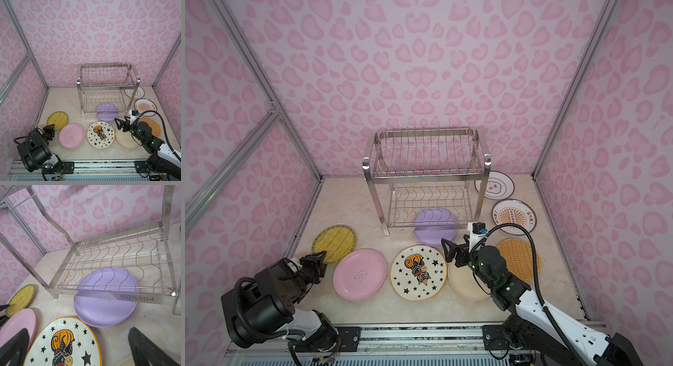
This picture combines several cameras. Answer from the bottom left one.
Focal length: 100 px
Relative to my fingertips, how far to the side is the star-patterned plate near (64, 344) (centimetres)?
About 4 centimetres to the left.
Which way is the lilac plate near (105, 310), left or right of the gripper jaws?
I'm going with right.
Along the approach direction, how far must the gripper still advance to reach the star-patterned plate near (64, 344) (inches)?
Approx. 4 inches.
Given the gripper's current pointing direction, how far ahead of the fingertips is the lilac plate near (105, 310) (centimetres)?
It's 16 centimetres.
